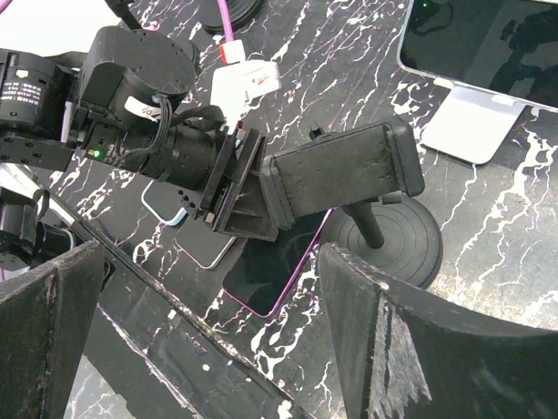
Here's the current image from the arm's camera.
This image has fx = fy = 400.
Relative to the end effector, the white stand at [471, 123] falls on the right.
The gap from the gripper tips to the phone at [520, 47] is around 31.3 centimetres.
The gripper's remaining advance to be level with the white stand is 21.9 centimetres.
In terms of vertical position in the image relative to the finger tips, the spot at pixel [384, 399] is further down.
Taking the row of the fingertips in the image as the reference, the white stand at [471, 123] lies above it.
